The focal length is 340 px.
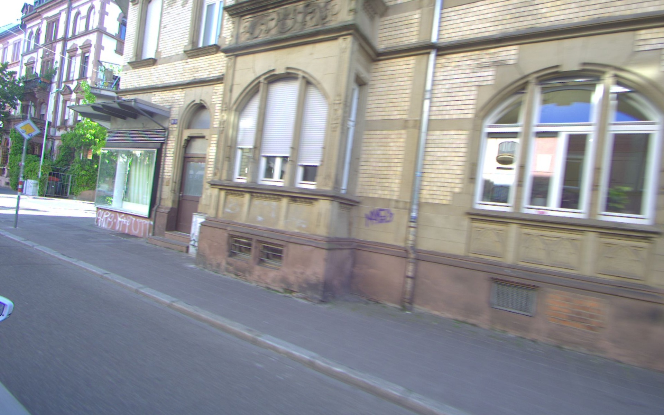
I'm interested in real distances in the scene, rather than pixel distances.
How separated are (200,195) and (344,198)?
537 centimetres

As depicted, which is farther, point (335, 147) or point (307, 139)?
point (307, 139)

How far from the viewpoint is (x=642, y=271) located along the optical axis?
4619 mm

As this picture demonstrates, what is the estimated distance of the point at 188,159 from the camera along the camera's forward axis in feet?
33.1

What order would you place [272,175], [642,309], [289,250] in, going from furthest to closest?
[272,175] > [289,250] > [642,309]

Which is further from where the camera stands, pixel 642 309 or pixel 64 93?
pixel 64 93

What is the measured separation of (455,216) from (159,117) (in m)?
9.30

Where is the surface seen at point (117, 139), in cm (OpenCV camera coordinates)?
(-732, -253, 1156)

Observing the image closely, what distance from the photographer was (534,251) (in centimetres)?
528

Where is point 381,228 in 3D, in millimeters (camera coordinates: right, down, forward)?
(911, 204, 6436)

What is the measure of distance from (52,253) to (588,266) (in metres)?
9.86

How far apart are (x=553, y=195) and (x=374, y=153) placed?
10.1ft

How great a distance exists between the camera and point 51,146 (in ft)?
93.2

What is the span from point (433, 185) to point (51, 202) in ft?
79.8

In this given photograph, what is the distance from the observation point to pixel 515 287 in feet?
17.5

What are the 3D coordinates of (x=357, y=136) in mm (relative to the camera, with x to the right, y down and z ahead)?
(468, -1520, 6735)

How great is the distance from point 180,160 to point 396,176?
6.89 metres

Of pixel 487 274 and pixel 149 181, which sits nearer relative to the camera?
pixel 487 274

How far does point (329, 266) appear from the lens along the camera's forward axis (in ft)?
19.2

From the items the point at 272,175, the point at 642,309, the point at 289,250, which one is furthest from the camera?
the point at 272,175

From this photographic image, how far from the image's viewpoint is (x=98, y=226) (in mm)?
11815

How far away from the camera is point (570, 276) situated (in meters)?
4.97

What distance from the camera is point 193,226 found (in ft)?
28.0
